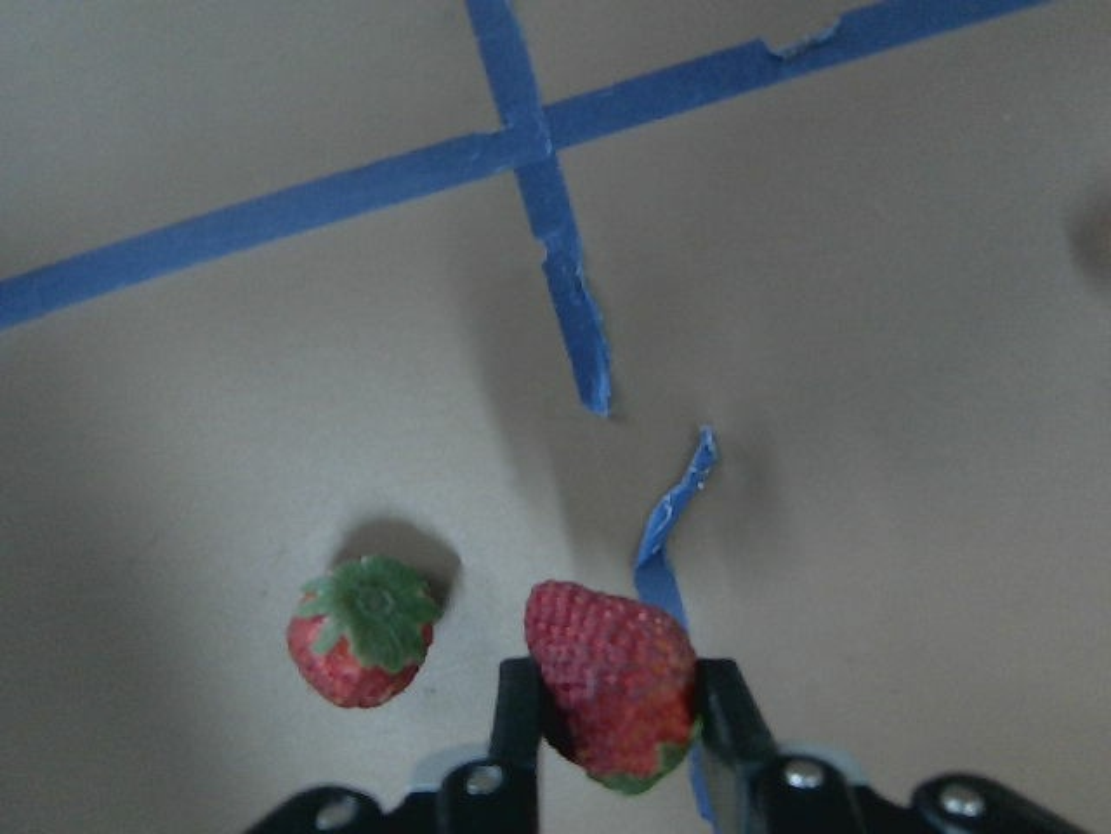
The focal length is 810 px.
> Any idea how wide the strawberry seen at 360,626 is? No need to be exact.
My estimate is 28 mm.
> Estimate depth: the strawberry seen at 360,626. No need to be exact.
The camera is 165 mm from the strawberry seen at 360,626.
